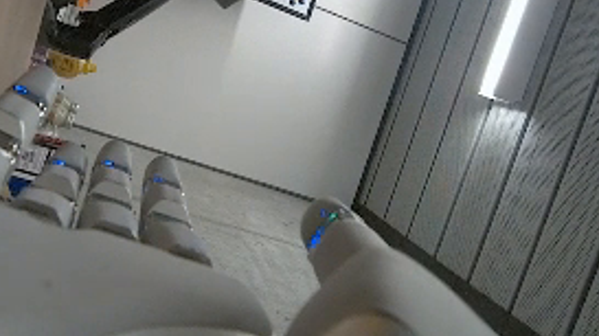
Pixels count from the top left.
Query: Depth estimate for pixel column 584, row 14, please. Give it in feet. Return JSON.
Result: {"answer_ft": 6.0}
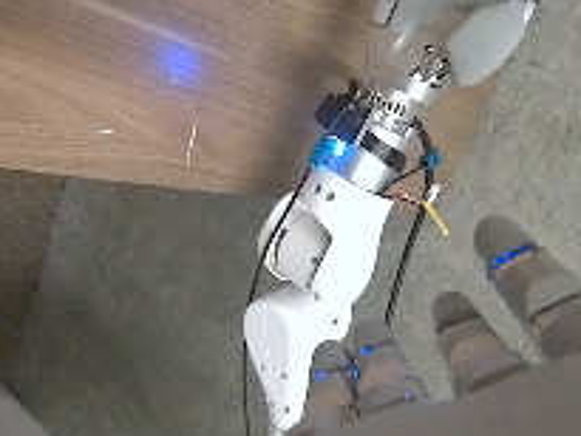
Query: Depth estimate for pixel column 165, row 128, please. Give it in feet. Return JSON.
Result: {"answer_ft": 1.6}
